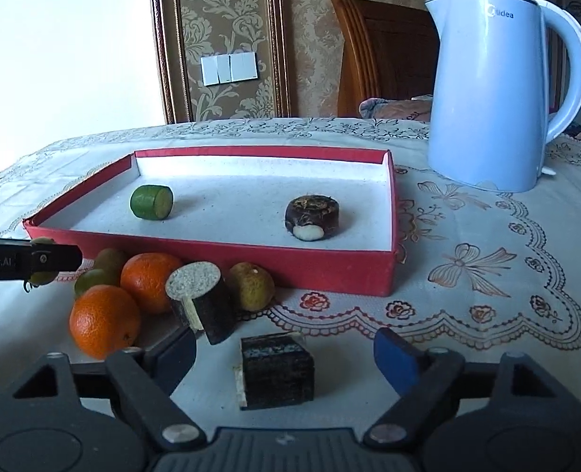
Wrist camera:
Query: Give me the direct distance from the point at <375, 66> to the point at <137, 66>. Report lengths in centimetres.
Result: approx 80.9 centimetres
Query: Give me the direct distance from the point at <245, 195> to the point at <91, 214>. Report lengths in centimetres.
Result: approx 17.6 centimetres
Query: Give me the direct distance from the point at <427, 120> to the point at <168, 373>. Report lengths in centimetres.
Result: approx 108.4 centimetres
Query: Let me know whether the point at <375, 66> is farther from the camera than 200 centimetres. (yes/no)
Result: no
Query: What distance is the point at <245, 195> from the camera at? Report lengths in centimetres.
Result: Looks like 35.0 centimetres.
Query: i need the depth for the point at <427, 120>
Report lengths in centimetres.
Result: 99.4 centimetres from the camera.
